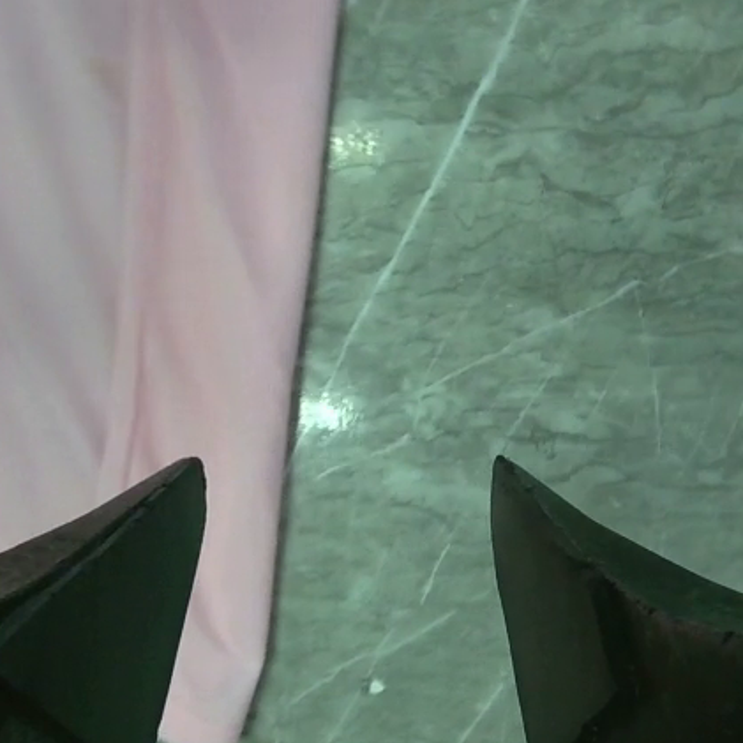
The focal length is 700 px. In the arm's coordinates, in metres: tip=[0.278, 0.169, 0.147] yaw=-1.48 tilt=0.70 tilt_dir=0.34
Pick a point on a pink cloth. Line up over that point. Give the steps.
Pink cloth: pixel (55, 173)
Going straight down, the gripper lands at: (428, 370)
Offset right in the picture ≈ -0.157 m
Offset up in the picture ≈ 0.079 m
Picture right, in the arm's axes = (cos(yaw), sin(yaw)) = (cos(-1.48), sin(-1.48)) = (0.091, -0.996)
Picture up, in the arm's axes = (-sin(yaw), cos(yaw)) = (0.996, 0.091)
Move = offset right · picture right + offset up · picture up = -0.157 · (0.091, -0.996) + 0.079 · (0.996, 0.091) = (0.064, 0.164) m
New position = tip + move = (0.278, 0.169) + (0.064, 0.164) = (0.342, 0.333) m
Distance to move = √(0.064² + 0.164²) = 0.176 m
Lined up before moving (within 0.02 m)? 0.176 ≥ 0.02, so no
